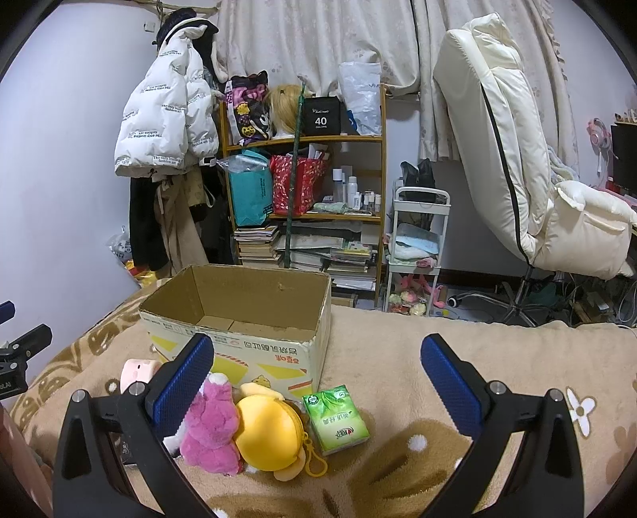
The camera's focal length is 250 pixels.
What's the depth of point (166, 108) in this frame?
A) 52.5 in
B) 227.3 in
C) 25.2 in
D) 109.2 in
C)

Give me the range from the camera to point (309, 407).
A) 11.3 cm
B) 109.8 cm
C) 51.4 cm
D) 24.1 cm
D)

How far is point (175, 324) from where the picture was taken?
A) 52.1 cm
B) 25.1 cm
B)

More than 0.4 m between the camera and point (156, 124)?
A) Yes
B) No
A)

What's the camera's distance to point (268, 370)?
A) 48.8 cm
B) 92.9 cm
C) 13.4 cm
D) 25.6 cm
D)

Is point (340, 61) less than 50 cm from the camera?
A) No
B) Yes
A)

